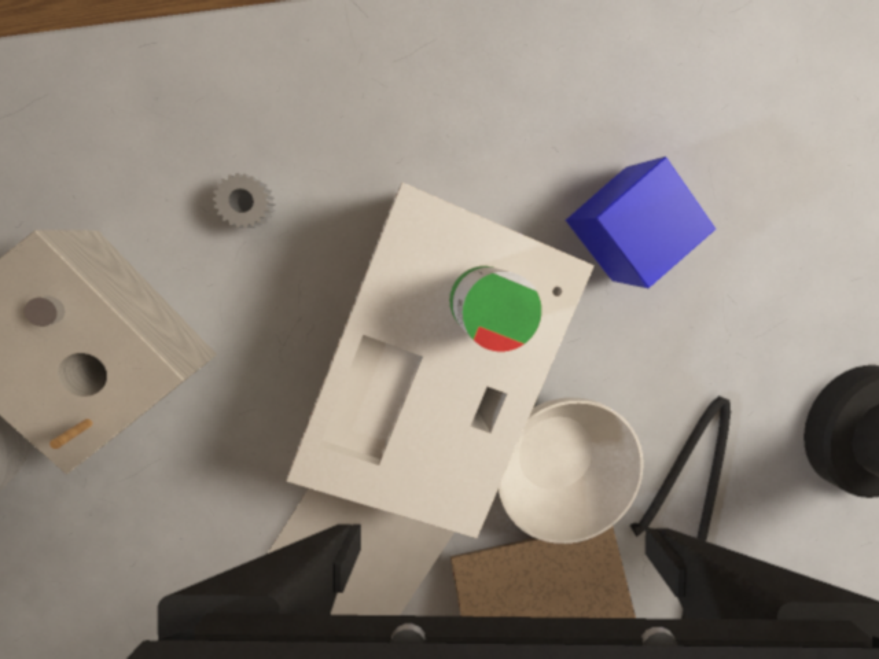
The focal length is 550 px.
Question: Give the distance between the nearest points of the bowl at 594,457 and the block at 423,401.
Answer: 9 mm.

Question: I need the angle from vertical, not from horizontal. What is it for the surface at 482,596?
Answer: 64°.

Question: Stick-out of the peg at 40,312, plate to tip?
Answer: 6 mm.

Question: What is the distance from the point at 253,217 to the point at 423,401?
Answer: 129 mm.

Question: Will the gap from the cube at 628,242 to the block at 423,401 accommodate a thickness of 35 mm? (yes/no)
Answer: No.

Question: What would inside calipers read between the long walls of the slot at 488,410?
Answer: 11 mm.

